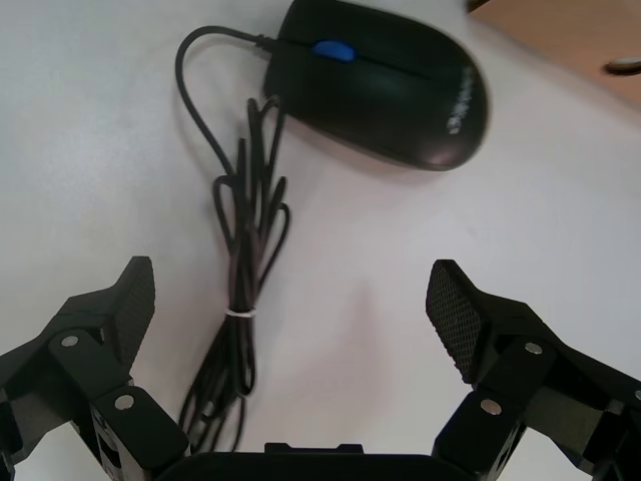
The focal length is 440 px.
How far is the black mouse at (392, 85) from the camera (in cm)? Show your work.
Real size ≈ 9.9 cm
Endpoints: (277, 39), (487, 123)
Size in the image = √((487 − 277)² + (123 − 39)²) = 226 px
Distance from the camera = focal length × real size / size in the image = 440 × 9.9 / 226 = 19.3 cm
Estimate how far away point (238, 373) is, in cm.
18.5
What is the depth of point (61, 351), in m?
0.096
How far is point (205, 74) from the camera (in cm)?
19.8
